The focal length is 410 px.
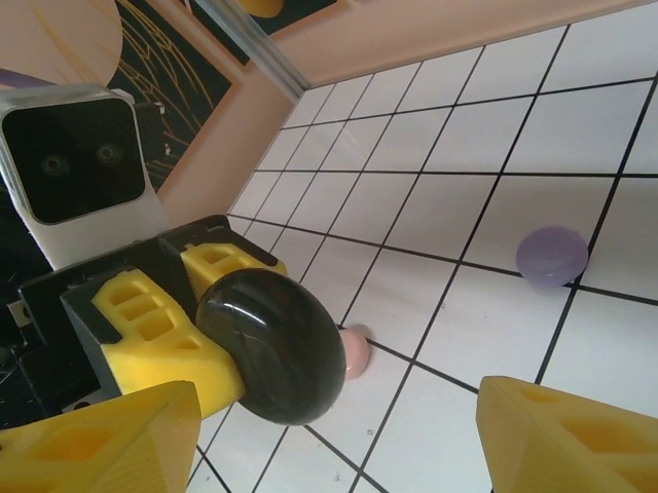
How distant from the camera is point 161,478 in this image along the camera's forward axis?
0.246 feet

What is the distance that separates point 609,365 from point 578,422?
0.787ft

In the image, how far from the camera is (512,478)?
0.077m

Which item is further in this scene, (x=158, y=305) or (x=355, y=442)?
(x=355, y=442)

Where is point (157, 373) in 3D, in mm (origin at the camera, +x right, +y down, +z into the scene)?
(-47, 34, 111)

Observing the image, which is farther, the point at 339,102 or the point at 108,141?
the point at 339,102

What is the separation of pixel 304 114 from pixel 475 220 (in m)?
0.482

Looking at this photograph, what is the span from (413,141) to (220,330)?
450 millimetres

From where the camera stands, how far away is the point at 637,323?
0.261m

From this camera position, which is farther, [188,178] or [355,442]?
[188,178]

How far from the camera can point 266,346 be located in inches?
4.11

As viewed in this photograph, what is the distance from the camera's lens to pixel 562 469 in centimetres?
6.1

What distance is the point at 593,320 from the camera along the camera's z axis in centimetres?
27.8

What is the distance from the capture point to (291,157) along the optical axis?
0.710m

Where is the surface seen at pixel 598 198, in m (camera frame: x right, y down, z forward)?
(0.215, -0.041, 0.320)

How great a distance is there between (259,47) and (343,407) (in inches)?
27.92

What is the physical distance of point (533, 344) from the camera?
11.67 inches

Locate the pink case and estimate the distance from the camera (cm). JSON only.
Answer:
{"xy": [356, 351], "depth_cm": 37.8}
